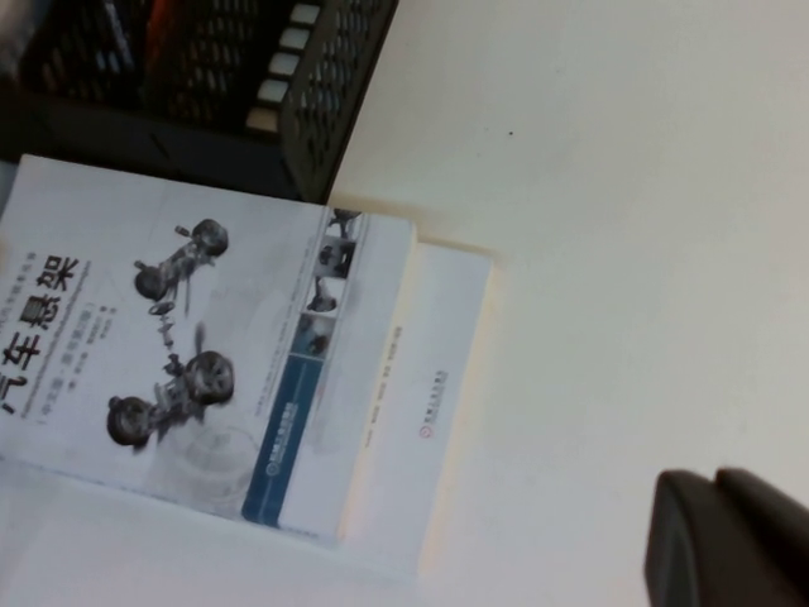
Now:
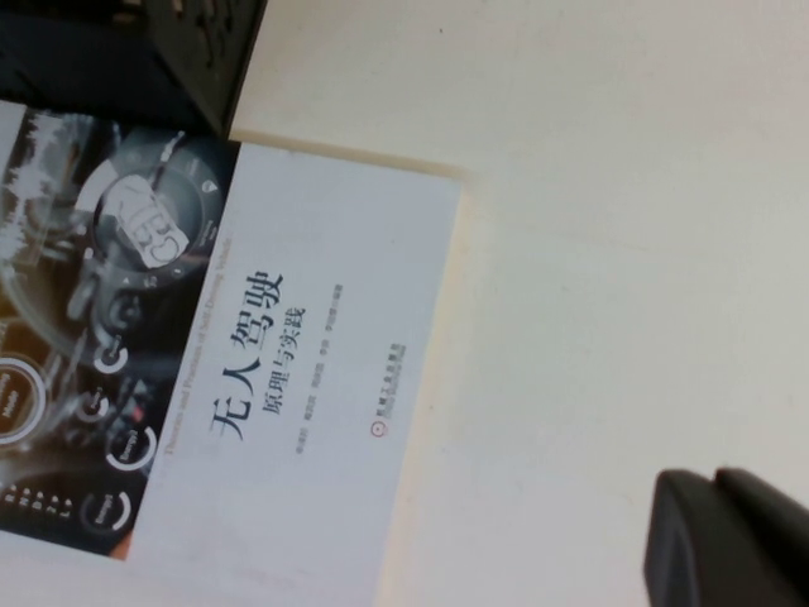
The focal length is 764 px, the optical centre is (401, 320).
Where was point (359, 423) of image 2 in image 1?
[411, 427]
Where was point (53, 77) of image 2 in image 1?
[203, 177]
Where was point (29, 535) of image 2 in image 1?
[161, 504]
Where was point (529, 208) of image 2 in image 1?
[542, 276]
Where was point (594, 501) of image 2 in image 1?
[590, 492]
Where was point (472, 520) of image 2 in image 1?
[495, 504]
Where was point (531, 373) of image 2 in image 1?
[542, 396]
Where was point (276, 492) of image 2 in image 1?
[347, 477]
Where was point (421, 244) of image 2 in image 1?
[461, 299]
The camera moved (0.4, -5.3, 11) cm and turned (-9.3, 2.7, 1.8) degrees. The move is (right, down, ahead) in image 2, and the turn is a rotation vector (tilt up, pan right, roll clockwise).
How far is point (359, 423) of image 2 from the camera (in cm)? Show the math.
Same point in image 1: (411, 427)
Lens distortion: small
With the camera's turn undone = (411, 427) rotated by (9.3, -2.7, -1.8) degrees = (376, 303)
Disparity in y = 303 - 423 = -120 px
Pixels from centre = 303 - 320 = -17 px
Depth = (focal length * move down - pixels from centre * move ahead) / disparity = (764 * (-5.3) - (-17) * 11) / (-120) = (-4049.2 - (-187)) / (-120) = -3862.2 / (-120) = 32.2 cm
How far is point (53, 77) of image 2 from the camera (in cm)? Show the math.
Same point in image 1: (203, 177)
Lens distortion: small
With the camera's turn undone = (203, 177) rotated by (9.3, -2.7, -1.8) degrees = (147, 48)
Disparity in x = 147 - 53 = 94 px
Pixels from centre = 147 - 401 = -254 px
Depth = (focal length * move right - pixels from centre * move ahead) / disparity = (764 * 0.4 - (-254) * 11) / 94 = (305.6 - (-2794)) / 94 = 3099.6 / 94 = 33.0 cm
